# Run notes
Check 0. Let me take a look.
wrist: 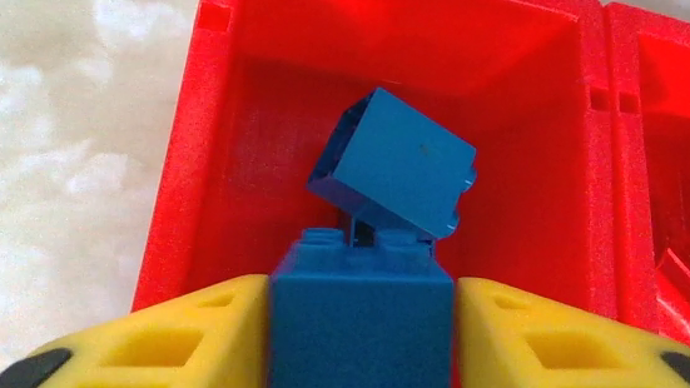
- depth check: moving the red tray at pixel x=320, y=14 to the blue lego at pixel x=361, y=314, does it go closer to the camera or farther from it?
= closer
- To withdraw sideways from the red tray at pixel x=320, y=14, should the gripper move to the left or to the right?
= right
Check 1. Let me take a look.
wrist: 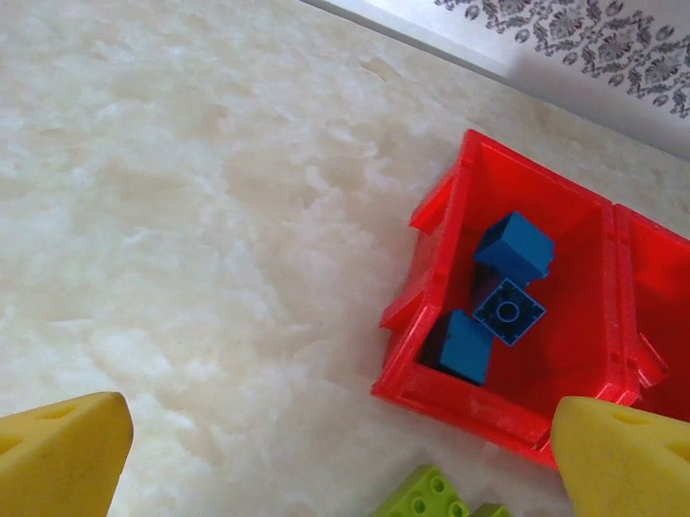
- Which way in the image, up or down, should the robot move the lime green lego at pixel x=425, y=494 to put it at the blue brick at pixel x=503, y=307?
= up
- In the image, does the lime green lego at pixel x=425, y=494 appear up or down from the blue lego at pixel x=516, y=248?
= down
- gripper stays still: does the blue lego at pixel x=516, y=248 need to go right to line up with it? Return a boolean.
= false
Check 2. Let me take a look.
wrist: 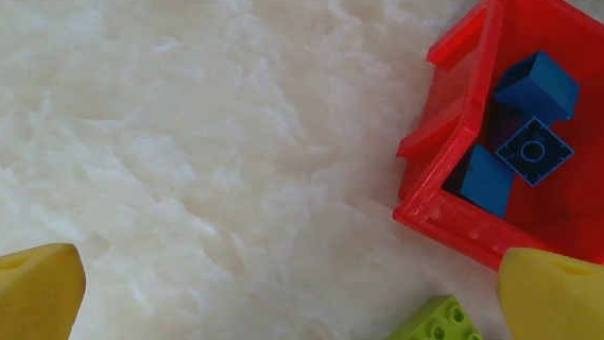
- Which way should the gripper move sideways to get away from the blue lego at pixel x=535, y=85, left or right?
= left
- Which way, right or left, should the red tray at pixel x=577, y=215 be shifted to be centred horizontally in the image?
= left
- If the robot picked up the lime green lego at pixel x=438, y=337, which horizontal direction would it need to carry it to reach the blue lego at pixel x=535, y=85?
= right
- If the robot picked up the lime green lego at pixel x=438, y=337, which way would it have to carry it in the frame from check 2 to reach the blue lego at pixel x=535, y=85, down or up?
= up
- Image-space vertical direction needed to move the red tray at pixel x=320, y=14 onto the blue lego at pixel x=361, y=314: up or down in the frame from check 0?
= down
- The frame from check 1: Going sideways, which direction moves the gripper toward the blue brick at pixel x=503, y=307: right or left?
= right
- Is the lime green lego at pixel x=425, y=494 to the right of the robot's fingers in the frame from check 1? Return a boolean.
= true
